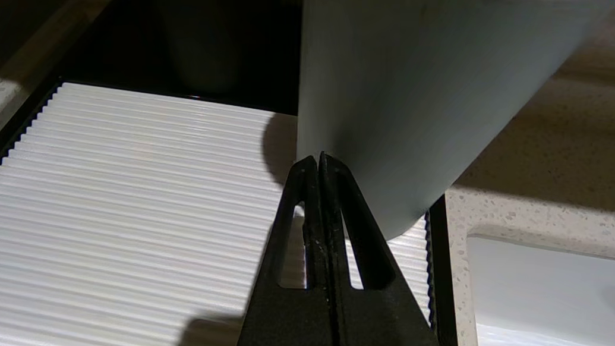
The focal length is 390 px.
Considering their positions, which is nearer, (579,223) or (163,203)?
(163,203)

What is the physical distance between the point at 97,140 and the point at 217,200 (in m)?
0.071

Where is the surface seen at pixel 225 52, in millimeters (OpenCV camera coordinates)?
(-41, -59, 190)

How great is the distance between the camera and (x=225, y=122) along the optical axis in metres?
0.198

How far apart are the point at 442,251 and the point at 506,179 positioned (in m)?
0.141

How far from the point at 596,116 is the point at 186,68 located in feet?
0.985

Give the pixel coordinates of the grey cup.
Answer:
(410, 90)

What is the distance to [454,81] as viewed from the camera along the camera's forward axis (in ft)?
0.286

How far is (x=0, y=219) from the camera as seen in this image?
0.152m

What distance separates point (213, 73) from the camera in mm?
198

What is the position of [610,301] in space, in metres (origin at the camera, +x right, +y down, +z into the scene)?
(0.225, 0.096, 0.294)

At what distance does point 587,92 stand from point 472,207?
12.7 centimetres

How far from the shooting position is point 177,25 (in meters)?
0.179

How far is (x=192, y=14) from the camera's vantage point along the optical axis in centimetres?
17.3

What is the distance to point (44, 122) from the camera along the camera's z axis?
18.8cm

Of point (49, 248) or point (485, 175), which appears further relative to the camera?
point (485, 175)

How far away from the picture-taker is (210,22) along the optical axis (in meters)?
0.177
